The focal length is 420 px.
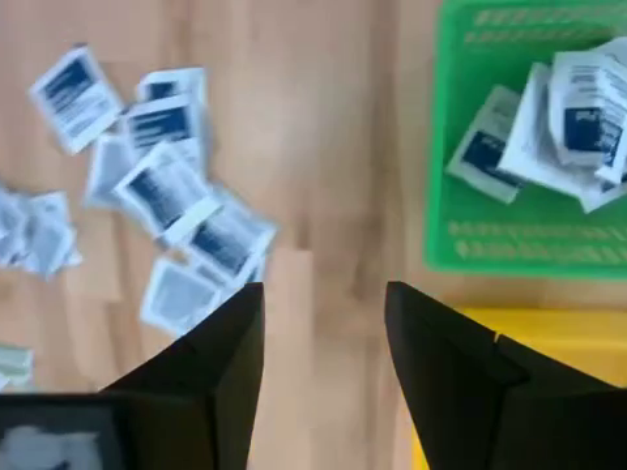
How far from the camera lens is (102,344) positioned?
0.982ft

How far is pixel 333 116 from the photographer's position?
0.24 metres

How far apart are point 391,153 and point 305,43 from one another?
2.97 inches

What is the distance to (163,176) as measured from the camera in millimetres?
251

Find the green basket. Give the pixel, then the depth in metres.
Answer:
[452, 242], 0.208 metres

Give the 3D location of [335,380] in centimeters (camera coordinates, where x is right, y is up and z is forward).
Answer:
(1.4, -9.5, 28.0)

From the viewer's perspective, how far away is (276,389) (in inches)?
11.36

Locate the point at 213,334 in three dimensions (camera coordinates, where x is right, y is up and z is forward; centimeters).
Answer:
(-1.8, -1.8, 7.5)

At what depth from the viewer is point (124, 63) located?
0.24 metres

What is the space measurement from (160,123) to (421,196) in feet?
0.52

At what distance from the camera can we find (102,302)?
0.29 metres

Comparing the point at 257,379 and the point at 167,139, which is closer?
the point at 257,379

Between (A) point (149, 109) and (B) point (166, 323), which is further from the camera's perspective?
(B) point (166, 323)

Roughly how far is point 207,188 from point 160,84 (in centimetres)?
6.6

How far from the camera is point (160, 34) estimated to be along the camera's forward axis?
23.8cm

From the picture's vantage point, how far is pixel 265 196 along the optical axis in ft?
0.83

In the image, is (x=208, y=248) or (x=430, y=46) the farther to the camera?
(x=208, y=248)

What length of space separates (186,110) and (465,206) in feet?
0.54
